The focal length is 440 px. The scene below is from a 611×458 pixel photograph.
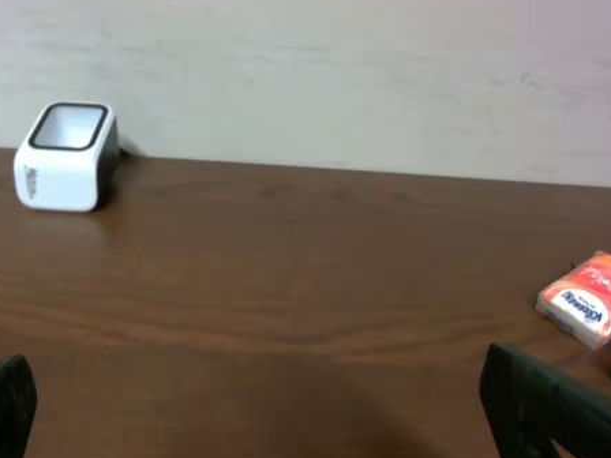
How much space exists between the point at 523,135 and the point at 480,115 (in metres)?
0.067

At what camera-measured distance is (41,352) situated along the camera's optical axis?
0.291m

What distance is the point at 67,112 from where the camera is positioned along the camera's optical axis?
1.543ft

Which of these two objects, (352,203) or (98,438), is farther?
(352,203)

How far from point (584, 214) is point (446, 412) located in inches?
15.66

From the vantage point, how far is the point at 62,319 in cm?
32.0

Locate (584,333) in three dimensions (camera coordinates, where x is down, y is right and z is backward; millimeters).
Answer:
(80, 212, -368)

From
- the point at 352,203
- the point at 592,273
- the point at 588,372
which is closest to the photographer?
the point at 588,372

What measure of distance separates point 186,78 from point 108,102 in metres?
0.111

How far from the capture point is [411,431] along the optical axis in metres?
0.282

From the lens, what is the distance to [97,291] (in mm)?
352

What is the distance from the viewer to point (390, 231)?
0.494 meters

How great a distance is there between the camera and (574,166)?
2.130ft

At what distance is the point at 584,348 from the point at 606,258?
0.087m

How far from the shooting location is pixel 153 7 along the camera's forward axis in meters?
0.501

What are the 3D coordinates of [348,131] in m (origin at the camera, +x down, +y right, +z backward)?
(-0.130, 0.055, -0.599)

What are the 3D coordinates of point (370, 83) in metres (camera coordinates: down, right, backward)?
(-0.183, 0.079, -0.570)

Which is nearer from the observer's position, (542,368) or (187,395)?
(542,368)

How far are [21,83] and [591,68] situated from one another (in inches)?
28.20

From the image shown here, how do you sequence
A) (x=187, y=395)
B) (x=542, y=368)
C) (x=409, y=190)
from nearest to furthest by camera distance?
(x=542, y=368) < (x=187, y=395) < (x=409, y=190)

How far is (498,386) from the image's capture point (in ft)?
0.315

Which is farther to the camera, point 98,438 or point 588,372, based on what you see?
point 588,372

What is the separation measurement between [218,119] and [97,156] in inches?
7.41
